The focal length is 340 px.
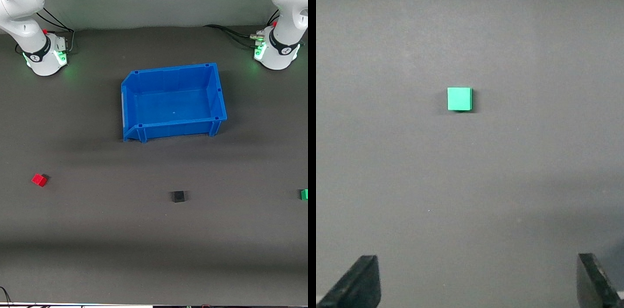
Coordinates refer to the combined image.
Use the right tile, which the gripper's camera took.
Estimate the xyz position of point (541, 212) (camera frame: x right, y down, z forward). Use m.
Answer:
(0.126, 0.102, 0.589)

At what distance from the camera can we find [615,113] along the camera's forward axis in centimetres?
55.0

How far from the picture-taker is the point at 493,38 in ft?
1.81

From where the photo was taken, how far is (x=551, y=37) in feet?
1.77

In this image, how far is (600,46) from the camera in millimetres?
535

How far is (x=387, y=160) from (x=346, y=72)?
0.531 ft

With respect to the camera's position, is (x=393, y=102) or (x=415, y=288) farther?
(x=415, y=288)

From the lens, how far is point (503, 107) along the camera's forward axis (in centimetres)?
56.7

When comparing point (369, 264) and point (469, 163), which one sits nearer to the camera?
point (369, 264)

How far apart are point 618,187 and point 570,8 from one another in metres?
0.31

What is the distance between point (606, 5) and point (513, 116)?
0.767 ft

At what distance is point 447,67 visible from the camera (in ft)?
1.85

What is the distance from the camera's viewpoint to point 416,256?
24.54 inches

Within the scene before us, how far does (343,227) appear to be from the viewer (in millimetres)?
627

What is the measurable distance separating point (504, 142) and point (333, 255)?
0.37m

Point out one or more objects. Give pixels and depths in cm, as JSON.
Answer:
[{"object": "green cube", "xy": [459, 100], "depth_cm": 54.7}]

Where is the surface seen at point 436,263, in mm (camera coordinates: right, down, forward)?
(-60, 197, 622)

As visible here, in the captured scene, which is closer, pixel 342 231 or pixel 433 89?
pixel 433 89
